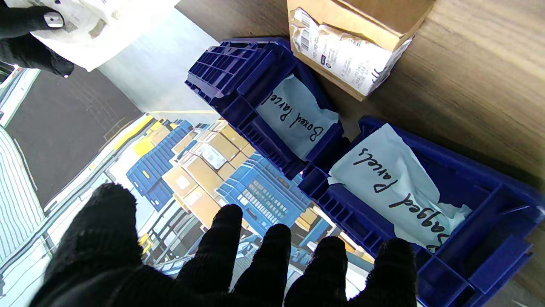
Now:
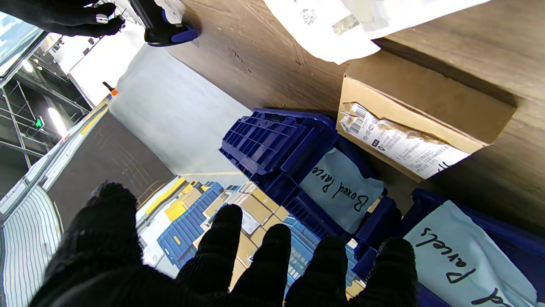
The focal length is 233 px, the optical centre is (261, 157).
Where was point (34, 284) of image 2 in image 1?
[3, 215]
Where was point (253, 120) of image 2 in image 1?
[218, 48]
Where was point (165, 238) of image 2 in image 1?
[134, 173]
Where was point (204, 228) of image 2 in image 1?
[173, 164]
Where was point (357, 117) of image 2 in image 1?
[304, 28]
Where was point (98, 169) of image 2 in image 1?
[59, 104]
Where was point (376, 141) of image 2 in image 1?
[323, 57]
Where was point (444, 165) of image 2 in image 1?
[376, 73]
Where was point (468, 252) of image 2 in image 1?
[395, 167]
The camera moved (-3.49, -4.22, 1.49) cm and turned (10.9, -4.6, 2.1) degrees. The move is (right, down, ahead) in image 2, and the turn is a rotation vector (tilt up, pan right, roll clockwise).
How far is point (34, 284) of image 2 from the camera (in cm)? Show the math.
Match in image 1: (3, 215)
Lens distortion: too large to triangulate
Depth by eye ≈ 69.8 cm
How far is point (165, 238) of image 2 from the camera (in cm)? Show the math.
Match in image 1: (134, 173)
Lens distortion: small
Corrected for the turn = (134, 173) rotated by (-10.9, 4.6, -2.1) degrees = (155, 221)
Shift in y = 221 - 238 = -17 px
Pixels from centre = 221 - 157 = 64 px
Depth = (focal length * move down - pixels from centre * move ahead) / shift = (233 * (-4.22) - 64 * 1.49) / (-17) = (-983.26 - 95.36) / (-17) = -1078.62 / (-17) = 63.4 cm
